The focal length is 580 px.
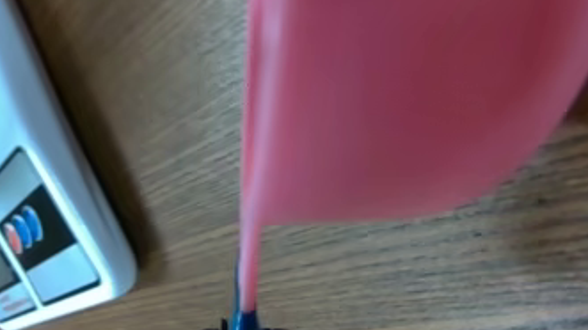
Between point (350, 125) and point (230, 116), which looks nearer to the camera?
point (350, 125)

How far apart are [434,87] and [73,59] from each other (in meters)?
0.149

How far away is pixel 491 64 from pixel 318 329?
0.095 metres

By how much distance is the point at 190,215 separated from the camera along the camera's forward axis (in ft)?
0.581

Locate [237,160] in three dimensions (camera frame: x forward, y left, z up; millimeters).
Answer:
(156, 16, 1)

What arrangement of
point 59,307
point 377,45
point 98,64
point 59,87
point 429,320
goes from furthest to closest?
point 59,307, point 59,87, point 98,64, point 429,320, point 377,45

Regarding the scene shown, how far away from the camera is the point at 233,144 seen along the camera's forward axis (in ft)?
0.505

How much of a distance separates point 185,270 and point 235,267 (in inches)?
1.07

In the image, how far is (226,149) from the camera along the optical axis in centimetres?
15.7

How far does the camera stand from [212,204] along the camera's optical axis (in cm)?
16.9

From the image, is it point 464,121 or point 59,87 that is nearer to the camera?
point 464,121

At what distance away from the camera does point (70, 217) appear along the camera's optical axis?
0.189 metres

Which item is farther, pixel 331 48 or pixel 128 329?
pixel 128 329

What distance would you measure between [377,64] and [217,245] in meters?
0.105

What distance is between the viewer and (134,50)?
0.171 meters

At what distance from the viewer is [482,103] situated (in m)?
0.085

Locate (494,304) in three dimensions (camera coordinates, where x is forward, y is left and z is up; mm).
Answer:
(119, -40, -28)

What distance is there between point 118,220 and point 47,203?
2.6cm

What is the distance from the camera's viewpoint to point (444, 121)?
86mm

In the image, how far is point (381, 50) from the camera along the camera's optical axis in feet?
0.265

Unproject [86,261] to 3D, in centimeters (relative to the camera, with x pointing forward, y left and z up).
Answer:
(19.5, 7.2, -3.3)

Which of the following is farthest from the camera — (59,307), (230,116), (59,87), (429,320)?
(59,307)
